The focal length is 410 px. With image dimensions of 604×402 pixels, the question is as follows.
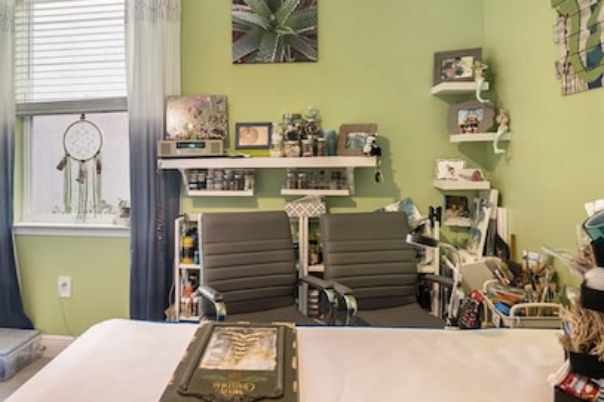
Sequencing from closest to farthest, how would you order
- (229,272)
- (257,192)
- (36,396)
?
(36,396) → (229,272) → (257,192)

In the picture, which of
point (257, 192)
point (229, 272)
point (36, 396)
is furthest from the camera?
point (257, 192)

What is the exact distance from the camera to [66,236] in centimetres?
274

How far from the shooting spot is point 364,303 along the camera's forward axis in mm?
2409

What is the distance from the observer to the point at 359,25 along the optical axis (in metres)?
2.60

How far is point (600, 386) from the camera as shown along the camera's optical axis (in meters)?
0.99

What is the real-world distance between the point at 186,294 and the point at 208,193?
0.63 m

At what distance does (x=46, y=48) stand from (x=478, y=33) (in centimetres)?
292

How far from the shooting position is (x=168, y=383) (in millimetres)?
1090

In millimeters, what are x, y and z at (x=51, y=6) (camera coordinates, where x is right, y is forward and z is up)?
(-1776, 2591, 1371)

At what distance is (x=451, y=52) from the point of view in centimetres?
253

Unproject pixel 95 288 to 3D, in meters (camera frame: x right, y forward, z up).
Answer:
(-1.44, 2.78, -0.60)

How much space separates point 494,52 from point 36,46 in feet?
9.98

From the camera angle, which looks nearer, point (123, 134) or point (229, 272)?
point (229, 272)

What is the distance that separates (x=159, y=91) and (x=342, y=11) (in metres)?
1.30

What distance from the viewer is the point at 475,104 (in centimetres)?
247

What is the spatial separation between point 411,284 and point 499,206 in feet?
2.27

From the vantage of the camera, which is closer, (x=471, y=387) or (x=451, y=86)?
(x=471, y=387)

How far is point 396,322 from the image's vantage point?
2.22 meters

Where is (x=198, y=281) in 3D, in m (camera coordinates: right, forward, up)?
(-0.68, 2.64, -0.50)

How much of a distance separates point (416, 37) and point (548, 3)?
0.80 metres

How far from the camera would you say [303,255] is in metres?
2.51
